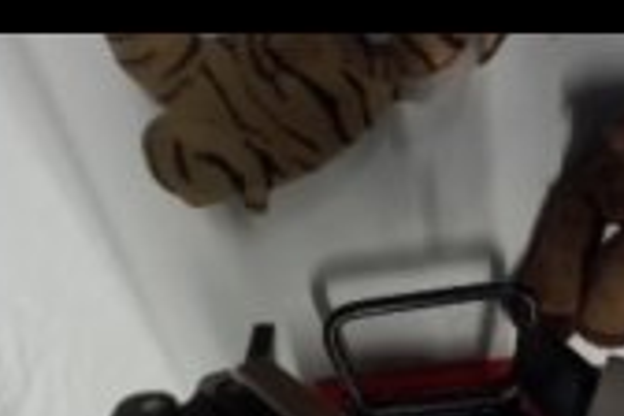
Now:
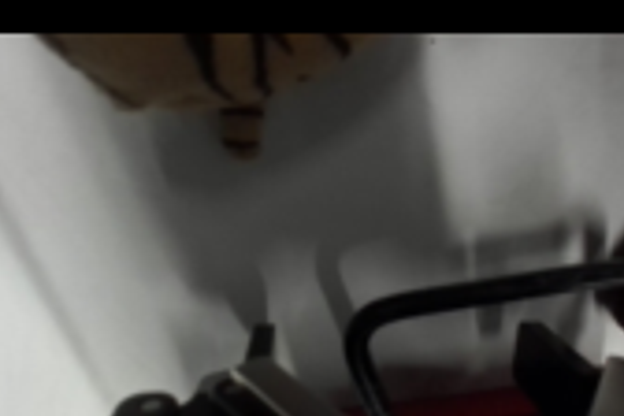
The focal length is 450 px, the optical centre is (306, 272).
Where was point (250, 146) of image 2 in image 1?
[263, 207]
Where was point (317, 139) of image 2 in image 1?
[308, 200]
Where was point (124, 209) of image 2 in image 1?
[181, 243]
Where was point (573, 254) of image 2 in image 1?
[484, 274]
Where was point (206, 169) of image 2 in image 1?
[235, 218]
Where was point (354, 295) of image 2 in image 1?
[333, 299]
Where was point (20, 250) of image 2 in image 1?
[111, 269]
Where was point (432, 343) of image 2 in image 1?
[388, 334]
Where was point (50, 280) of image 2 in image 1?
[129, 288]
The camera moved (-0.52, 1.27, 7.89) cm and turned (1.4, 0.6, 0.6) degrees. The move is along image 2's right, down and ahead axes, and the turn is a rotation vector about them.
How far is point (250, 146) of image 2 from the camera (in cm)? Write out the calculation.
Match in image 1: (263, 207)
Lens distortion: small
Corrected for the turn = (263, 207) rotated by (-1.4, -0.6, -0.6) degrees = (258, 219)
Shift in y = 219 - 146 = 73 px
Pixels from centre = 219 - 272 = -53 px
Depth = (focal length × move down - pixels from centre × move ahead) / shift = (450 × 1.27 - (-53) × 7.89) / 73 = (571.5 - (-418.17)) / 73 = 989.67 / 73 = 13.6 cm
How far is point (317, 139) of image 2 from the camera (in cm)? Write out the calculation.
Match in image 1: (308, 200)
Lens distortion: small
Corrected for the turn = (308, 200) rotated by (-1.4, -0.6, -0.6) degrees = (303, 211)
Shift in y = 211 - 139 = 72 px
Pixels from centre = 211 - 272 = -61 px
Depth = (focal length × move down - pixels from centre × move ahead) / shift = (450 × 1.27 - (-61) × 7.89) / 72 = (571.5 - (-481.29)) / 72 = 1052.79 / 72 = 14.6 cm
